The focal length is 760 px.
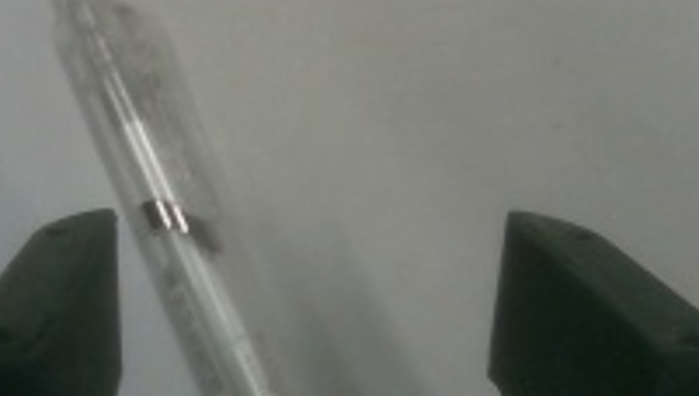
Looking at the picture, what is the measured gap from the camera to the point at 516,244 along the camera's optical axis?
0.322 ft

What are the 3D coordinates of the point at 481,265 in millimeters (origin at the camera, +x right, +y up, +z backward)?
(24, -13, -148)

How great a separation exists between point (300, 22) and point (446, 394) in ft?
0.259

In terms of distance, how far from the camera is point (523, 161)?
155 millimetres

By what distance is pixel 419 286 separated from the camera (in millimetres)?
146

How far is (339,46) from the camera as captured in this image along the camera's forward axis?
6.19 inches

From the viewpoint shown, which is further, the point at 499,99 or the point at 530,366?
the point at 499,99

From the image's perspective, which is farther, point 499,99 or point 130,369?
point 499,99

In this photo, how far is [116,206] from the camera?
0.142 m

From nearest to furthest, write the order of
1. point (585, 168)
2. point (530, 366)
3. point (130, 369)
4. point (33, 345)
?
point (33, 345), point (530, 366), point (130, 369), point (585, 168)

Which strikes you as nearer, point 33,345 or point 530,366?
point 33,345

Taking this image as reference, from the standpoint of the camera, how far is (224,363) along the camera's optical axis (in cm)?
13.7

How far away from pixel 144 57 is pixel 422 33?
0.057 meters

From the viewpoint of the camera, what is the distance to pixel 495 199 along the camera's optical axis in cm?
15.2

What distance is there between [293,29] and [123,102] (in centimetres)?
3.8

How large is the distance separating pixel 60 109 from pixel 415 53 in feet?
0.239

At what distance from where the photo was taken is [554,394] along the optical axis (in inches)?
3.53

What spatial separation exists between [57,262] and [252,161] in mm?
69

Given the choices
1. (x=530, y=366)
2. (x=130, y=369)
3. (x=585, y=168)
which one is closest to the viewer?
(x=530, y=366)

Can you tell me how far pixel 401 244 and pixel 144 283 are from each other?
0.050 m

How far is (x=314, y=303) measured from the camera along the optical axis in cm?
14.2

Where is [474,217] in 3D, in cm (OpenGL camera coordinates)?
(2.3, -0.4, -15.1)

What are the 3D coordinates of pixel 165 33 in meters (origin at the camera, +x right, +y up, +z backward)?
(-0.038, 0.034, -0.153)
